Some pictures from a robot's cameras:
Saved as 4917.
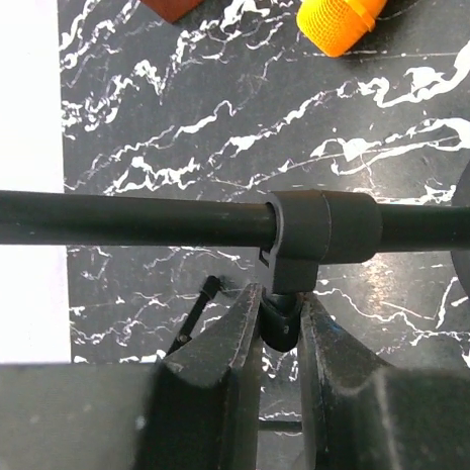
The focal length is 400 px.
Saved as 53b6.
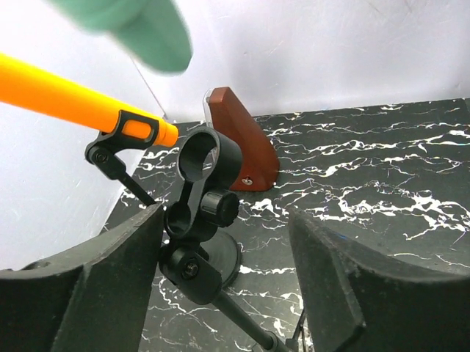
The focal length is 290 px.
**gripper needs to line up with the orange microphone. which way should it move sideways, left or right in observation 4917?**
Right.

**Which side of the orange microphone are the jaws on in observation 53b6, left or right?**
Right.

